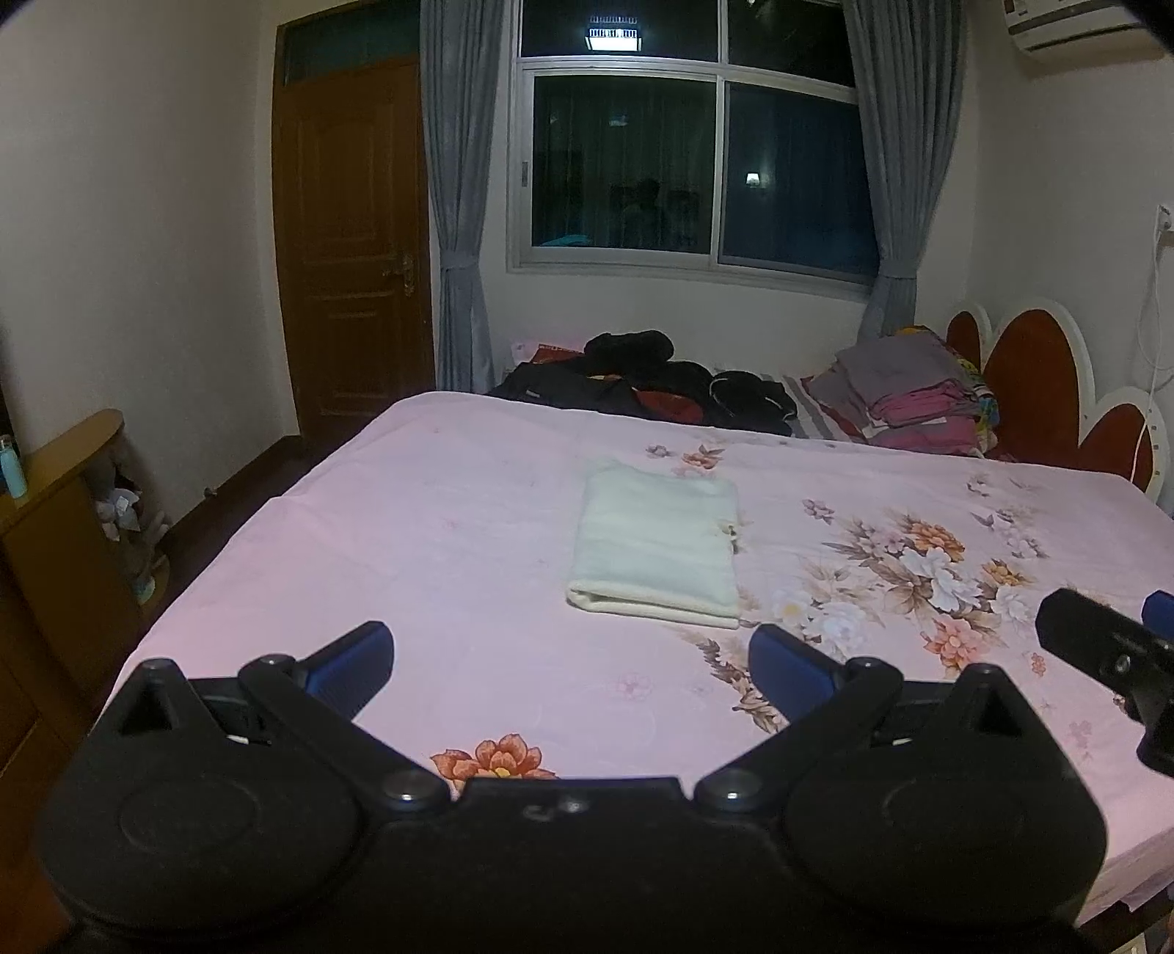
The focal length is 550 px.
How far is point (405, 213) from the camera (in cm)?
203.6
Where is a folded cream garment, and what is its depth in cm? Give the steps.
Location: (657, 551)
Endpoints: (576, 533), (732, 553)
Size in pixels = sqrt((732 - 576)^2 + (553 - 533)^2) = 157 px
True size: about 19.7 cm
Depth = focal length * true size / size in pixels = 550 * 19.7 / 157 = 69.0 cm
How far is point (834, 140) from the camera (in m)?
1.760
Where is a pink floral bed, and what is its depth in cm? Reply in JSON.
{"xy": [456, 529], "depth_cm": 69.0}
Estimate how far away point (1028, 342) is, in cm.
137.8
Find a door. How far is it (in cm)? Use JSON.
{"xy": [353, 243], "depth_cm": 211.2}
